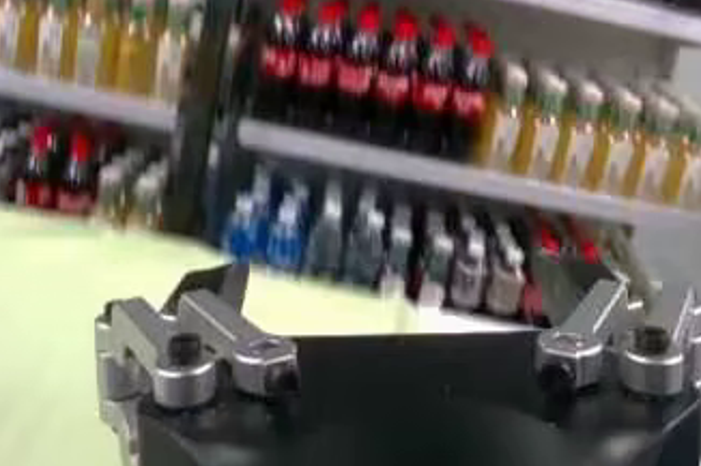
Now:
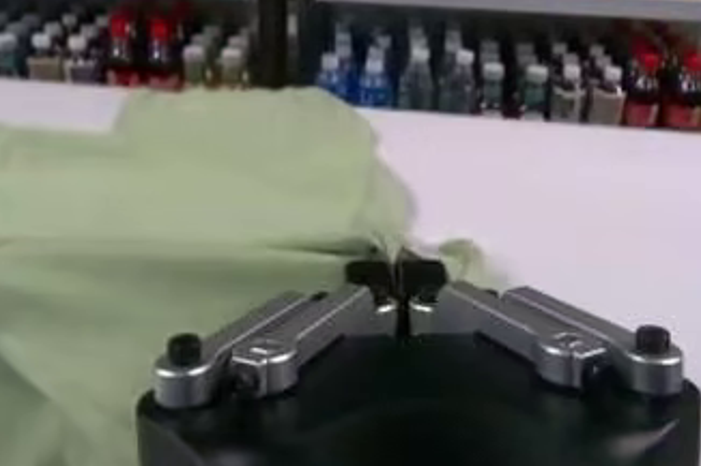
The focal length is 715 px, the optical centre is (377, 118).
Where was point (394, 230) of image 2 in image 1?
hidden
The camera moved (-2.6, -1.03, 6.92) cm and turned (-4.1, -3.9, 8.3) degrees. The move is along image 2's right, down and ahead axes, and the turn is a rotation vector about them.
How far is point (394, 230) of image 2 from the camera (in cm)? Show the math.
In image 1: hidden, so can't triangulate
Estimated depth: about 40.6 cm
